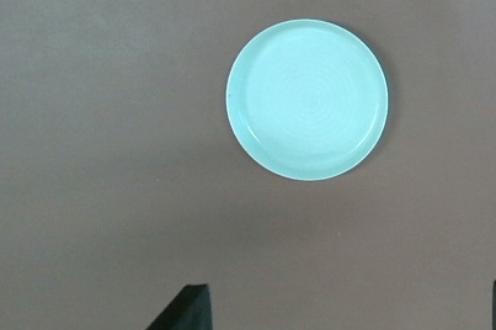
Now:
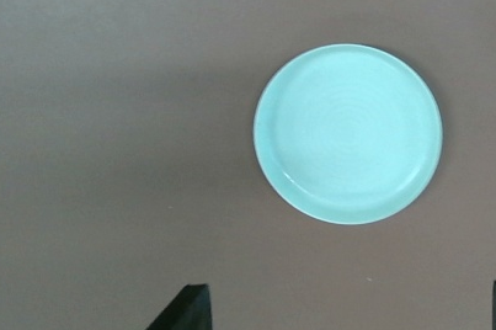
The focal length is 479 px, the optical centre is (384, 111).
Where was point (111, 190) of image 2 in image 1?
[105, 167]
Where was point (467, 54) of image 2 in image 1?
[404, 23]
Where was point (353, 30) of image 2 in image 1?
[306, 9]
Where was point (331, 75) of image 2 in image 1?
[290, 49]
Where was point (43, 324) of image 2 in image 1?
[49, 297]
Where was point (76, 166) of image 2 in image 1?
[75, 147]
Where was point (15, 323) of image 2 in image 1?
[24, 298]
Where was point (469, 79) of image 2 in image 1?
[408, 44]
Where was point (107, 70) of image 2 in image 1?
[98, 60]
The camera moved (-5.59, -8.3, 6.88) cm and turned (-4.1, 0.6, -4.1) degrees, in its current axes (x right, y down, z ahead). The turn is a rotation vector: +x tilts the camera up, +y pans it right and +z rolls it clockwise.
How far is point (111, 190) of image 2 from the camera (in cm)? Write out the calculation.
Same point in image 1: (105, 167)
Lens distortion: small
Without the rotation = (105, 167) rotated by (4.1, -0.6, 4.1) degrees = (97, 112)
Parallax in y = 112 - 190 = -78 px
Pixels from centre = 112 - 111 = 1 px
Depth = (focal length · move down - pixels from centre · move ahead) / parallax = (479 · (-8.3) - 1 · 6.88) / (-78) = (-3975.7 - 6.88) / (-78) = -3982.58 / (-78) = 51.1 cm
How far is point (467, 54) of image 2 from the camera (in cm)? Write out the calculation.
Same point in image 1: (404, 23)
Lens distortion: small
Without the rotation = (404, 23) rotated by (4.1, -0.6, 4.1) degrees = (407, -11)
Parallax in y = -11 - 54 = -65 px
Pixels from centre = -11 - 111 = -122 px
Depth = (focal length · move down - pixels from centre · move ahead) / parallax = (479 · (-8.3) - (-122) · 6.88) / (-65) = (-3975.7 - (-839.36)) / (-65) = -3136.34 / (-65) = 48.3 cm
